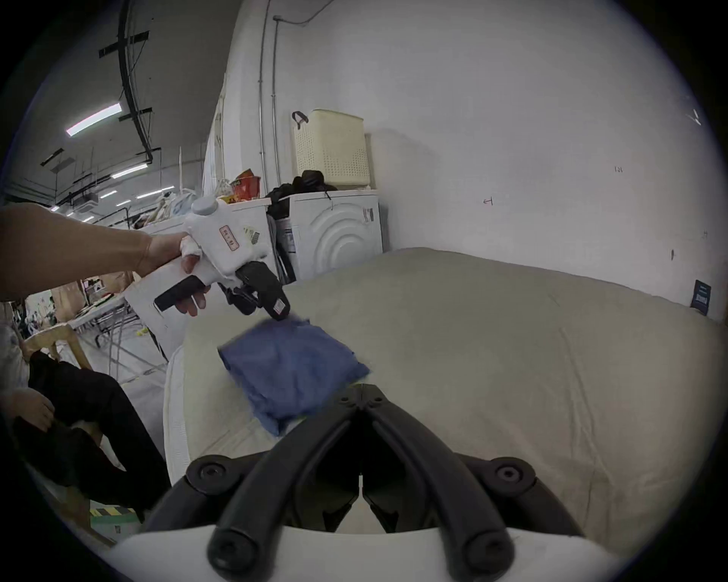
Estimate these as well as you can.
How far does the camera sit from pixel column 393, row 104?
A. 155.9 cm
B. 253.0 cm
C. 96.0 cm
C
Report the depth value at pixel column 193, row 365.
A. 32.7 cm
B. 55.4 cm
A
Tell me by how much pixel column 249, row 129 is farther from the camera than pixel column 197, row 404.
A. 69.4 cm
B. 101.1 cm
C. 147.1 cm
B
From where the camera stands, is pixel column 501, row 446 or pixel column 409, row 316 closer?
A. pixel column 501, row 446
B. pixel column 409, row 316
A
Camera distance of pixel column 205, row 413?
A. 22.6 cm
B. 46.9 cm
C. 97.6 cm
A
Based on this photo, what's the distance between pixel column 249, row 129 and pixel column 501, row 446?
A. 428.1 cm
B. 212.6 cm
B
Tell me the distance between pixel column 205, row 413 and pixel column 193, row 365.
A. 34.1 cm
B. 22.8 cm
C. 15.3 cm
C
